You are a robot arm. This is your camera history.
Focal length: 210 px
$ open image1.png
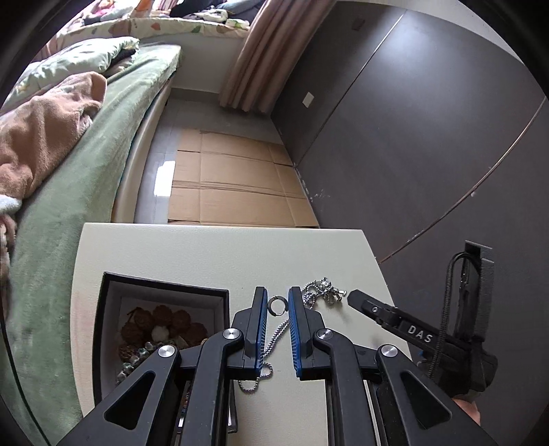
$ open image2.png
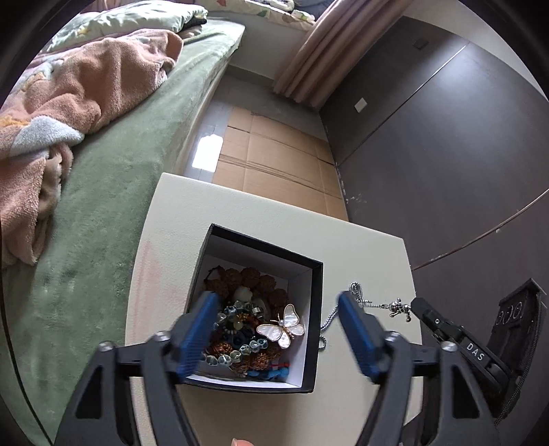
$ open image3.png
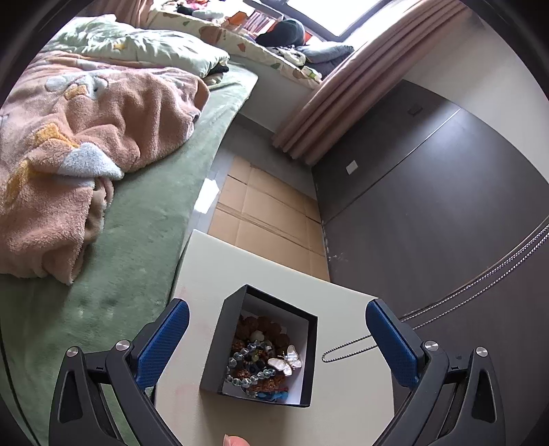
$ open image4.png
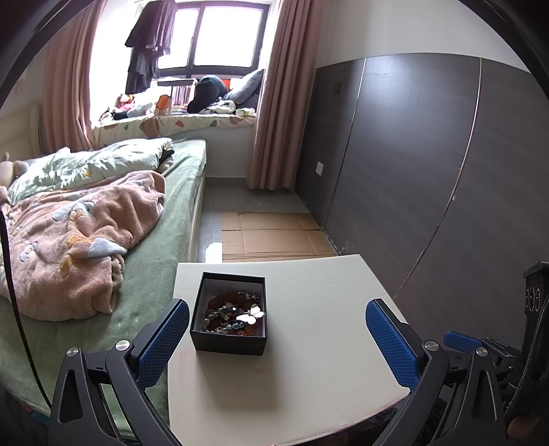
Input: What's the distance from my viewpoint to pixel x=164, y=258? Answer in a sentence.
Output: The distance between the lens and pixel x=164, y=258 is 0.413 meters.
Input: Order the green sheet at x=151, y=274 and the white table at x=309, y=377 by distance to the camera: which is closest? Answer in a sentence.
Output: Between the green sheet at x=151, y=274 and the white table at x=309, y=377, the one closer to the camera is the white table.
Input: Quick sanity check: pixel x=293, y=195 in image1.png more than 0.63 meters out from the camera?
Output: Yes.
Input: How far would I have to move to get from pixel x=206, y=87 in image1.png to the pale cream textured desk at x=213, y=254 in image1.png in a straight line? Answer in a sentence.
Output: From pixel x=206, y=87 in image1.png to the pale cream textured desk at x=213, y=254 in image1.png it is 1.536 meters.
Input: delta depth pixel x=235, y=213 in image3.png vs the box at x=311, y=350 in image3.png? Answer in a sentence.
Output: Pixel x=235, y=213 in image3.png sits deeper in the scene than the box at x=311, y=350 in image3.png, by 0.756 meters.
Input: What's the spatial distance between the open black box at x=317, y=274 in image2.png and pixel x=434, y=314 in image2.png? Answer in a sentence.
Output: A straight line from the open black box at x=317, y=274 in image2.png to pixel x=434, y=314 in image2.png would be 0.131 meters long.
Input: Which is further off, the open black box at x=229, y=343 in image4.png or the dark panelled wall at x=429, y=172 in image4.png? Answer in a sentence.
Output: Of the open black box at x=229, y=343 in image4.png and the dark panelled wall at x=429, y=172 in image4.png, the more distant from the viewpoint is the dark panelled wall.
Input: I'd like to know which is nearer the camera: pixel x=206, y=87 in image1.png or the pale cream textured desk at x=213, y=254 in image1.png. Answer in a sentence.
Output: Of the two, pixel x=206, y=87 in image1.png and the pale cream textured desk at x=213, y=254 in image1.png, the one nearest the camera is the pale cream textured desk at x=213, y=254 in image1.png.
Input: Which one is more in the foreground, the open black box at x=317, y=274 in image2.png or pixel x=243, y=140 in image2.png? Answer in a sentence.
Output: Looking at the open black box at x=317, y=274 in image2.png and pixel x=243, y=140 in image2.png, what sits nearer the lens is the open black box at x=317, y=274 in image2.png.
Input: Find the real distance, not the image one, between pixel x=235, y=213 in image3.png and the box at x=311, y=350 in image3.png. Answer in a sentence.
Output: distance from pixel x=235, y=213 in image3.png to the box at x=311, y=350 in image3.png is roughly 0.828 meters
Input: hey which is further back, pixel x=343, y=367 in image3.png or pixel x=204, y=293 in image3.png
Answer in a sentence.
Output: Of pixel x=343, y=367 in image3.png and pixel x=204, y=293 in image3.png, the more distant from the viewpoint is pixel x=343, y=367 in image3.png.
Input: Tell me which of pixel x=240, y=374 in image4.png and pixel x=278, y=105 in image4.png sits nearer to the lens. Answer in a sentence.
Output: Checking pixel x=240, y=374 in image4.png against pixel x=278, y=105 in image4.png, the one with less depth is pixel x=240, y=374 in image4.png.
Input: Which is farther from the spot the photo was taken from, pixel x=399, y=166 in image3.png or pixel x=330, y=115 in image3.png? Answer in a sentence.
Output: Given pixel x=399, y=166 in image3.png and pixel x=330, y=115 in image3.png, the farther one from the lens is pixel x=330, y=115 in image3.png.
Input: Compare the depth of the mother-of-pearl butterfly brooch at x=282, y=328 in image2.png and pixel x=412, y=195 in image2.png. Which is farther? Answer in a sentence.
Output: When the mother-of-pearl butterfly brooch at x=282, y=328 in image2.png and pixel x=412, y=195 in image2.png are compared by camera distance, the farther is pixel x=412, y=195 in image2.png.
